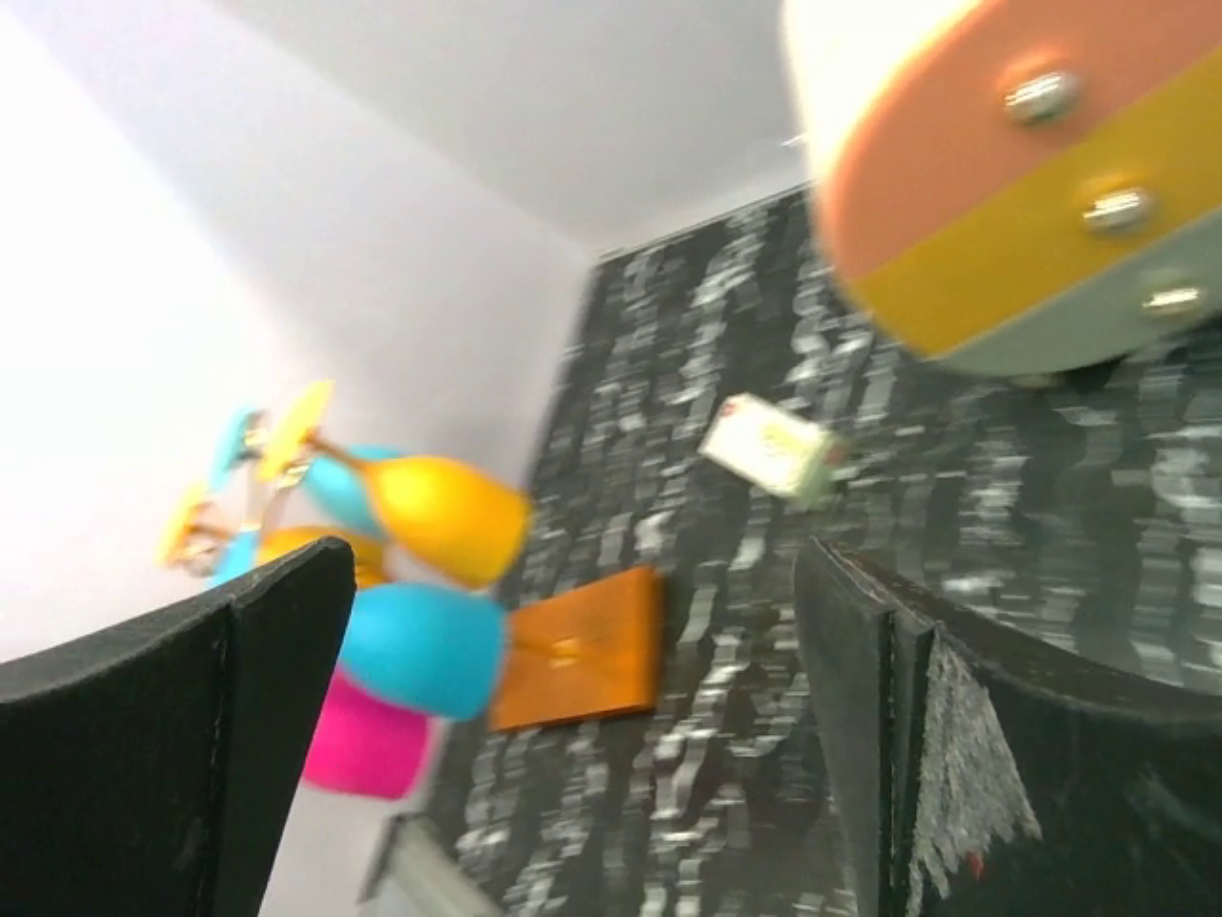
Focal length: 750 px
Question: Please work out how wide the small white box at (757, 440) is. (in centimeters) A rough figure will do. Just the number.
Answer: 6

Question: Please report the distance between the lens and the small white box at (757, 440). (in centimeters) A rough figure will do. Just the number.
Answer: 58

